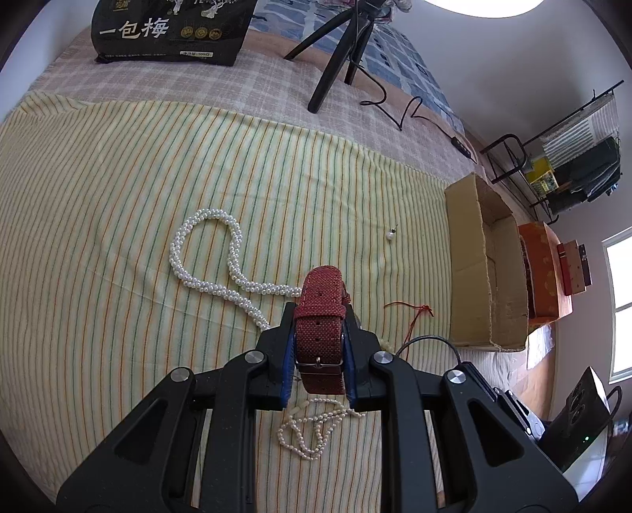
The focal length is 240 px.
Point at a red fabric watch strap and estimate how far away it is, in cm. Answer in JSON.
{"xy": [319, 314], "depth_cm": 9.5}
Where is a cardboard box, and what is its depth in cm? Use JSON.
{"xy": [497, 268], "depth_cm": 36.0}
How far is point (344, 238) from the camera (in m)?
0.232
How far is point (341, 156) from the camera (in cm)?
26.7
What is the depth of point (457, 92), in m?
1.293
